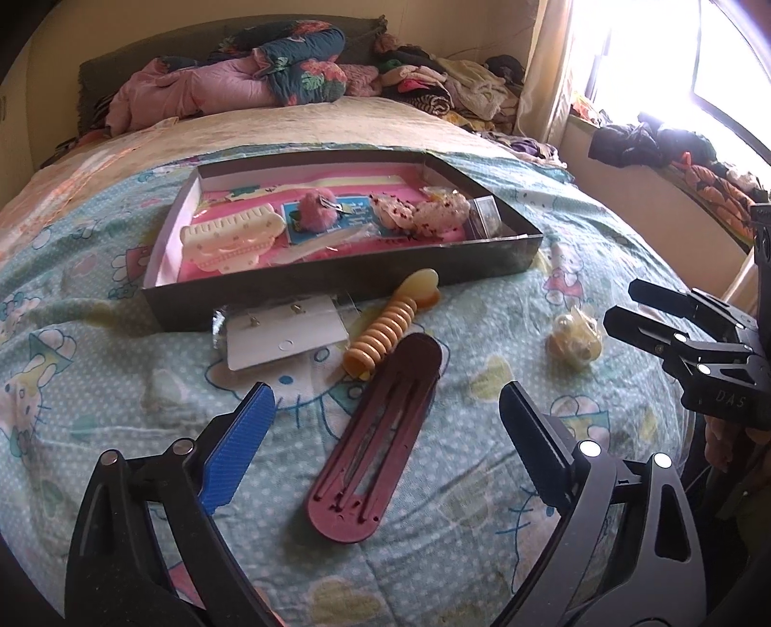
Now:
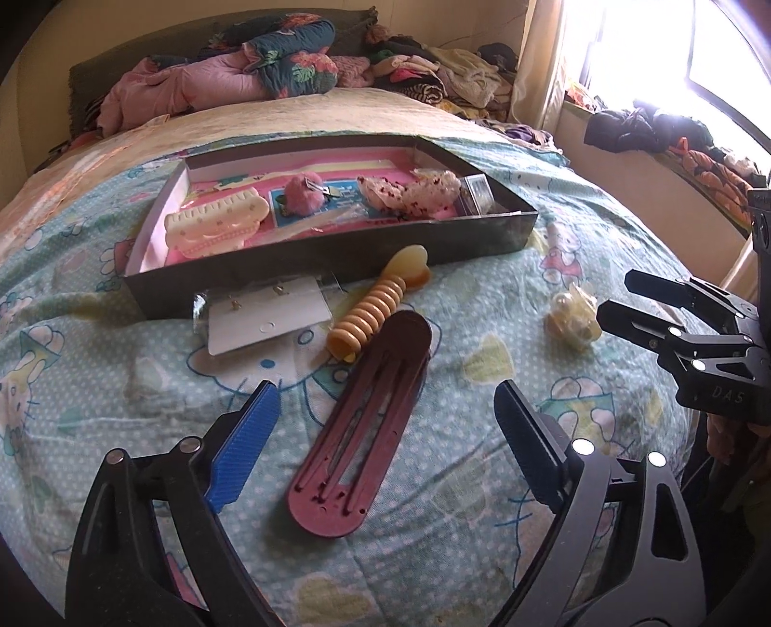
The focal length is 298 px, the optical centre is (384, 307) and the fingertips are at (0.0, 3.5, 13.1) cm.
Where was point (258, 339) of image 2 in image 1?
[277, 356]
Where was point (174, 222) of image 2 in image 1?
[190, 235]
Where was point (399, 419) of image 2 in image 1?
[410, 434]
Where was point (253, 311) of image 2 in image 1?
[271, 328]
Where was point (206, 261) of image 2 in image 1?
[224, 278]
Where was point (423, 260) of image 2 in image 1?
[434, 283]
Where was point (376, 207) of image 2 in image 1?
[388, 226]
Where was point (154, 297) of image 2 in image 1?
[171, 309]
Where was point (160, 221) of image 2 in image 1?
[174, 232]
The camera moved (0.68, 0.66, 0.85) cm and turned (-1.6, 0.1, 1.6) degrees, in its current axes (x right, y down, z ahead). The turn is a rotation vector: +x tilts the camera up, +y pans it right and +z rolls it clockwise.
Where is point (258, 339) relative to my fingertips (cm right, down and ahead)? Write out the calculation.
In image 1: (277, 356)
Lens distortion: too large to triangulate
Estimated depth ~ 12.9 cm
Right of the camera ~ -5.9 cm
Down from the camera ~ 1.5 cm
From the fingertips = (right, down, depth) - fingertips = (-5.9, 1.5, 12.9) - (0.0, 3.5, 13.1) = (-5.9, -2.0, -0.2) cm
Between the fingers? no
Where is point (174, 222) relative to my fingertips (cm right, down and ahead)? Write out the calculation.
In image 1: (190, 235)
Lens distortion: too large to triangulate
Estimated depth ~ 15.0 cm
Right of the camera ~ -13.5 cm
Down from the camera ~ -5.4 cm
From the fingertips = (right, down, depth) - fingertips = (-13.5, -5.4, 15.0) - (0.0, 3.5, 13.1) = (-13.5, -8.9, 1.9) cm
Between the fingers? no
